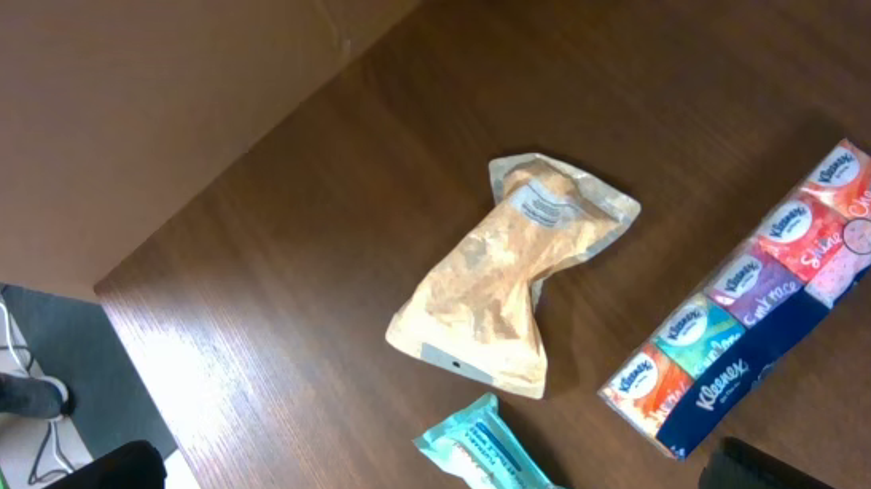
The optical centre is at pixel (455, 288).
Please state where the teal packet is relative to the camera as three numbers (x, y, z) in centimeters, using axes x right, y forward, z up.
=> (1.5, 40.8, -12.4)
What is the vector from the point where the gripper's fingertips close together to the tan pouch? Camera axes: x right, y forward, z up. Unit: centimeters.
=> (1.0, 35.2, 0.1)
